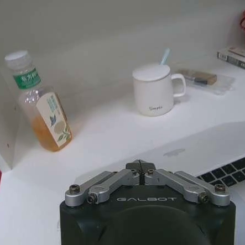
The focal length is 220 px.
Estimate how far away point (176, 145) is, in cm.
38.6
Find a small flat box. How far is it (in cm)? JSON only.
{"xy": [244, 58], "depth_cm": 57.9}
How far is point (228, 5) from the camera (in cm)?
61.6
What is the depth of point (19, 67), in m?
0.341
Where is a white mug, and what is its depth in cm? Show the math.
Position in the image: (154, 88)
Edges: (134, 98), (180, 74)
Size in the image = √((180 - 134)² + (98 - 74)²) = 52 px
True size ≈ 10.9 cm
Depth = focal length · true size / size in the image = 220 · 10.9 / 52 = 46.1 cm
